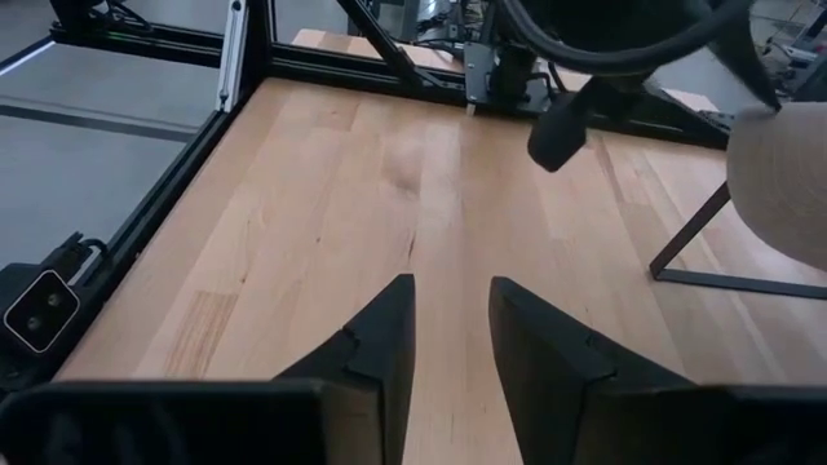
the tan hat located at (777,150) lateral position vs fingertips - Right by 22.0 cm.
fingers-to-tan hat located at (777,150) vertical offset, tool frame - Up by 1.2 cm.
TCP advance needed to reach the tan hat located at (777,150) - 16.7 cm.
